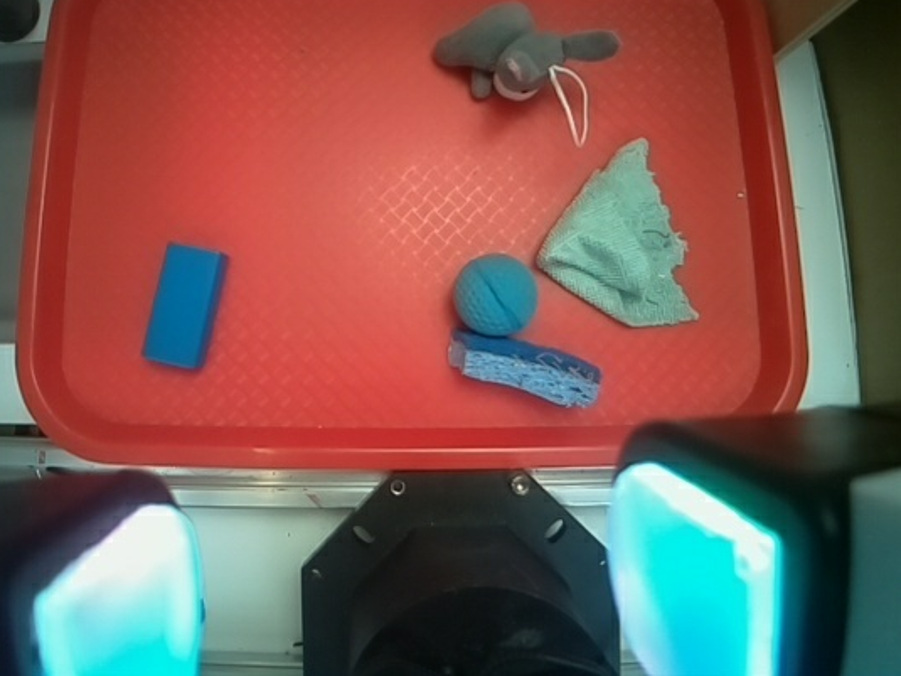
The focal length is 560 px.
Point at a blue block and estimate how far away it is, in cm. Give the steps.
Position in the image: (187, 305)
Opposite edges: (171, 367), (198, 248)
Size in pixels = sqrt((198 - 171)**2 + (367 - 248)**2) = 122 px
Actual size ~ 6.2 cm
Depth = focal length * actual size / size in pixels = 560 * 6.2 / 122 = 28.5 cm
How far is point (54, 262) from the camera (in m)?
0.295
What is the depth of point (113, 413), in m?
0.291
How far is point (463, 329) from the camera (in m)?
0.292
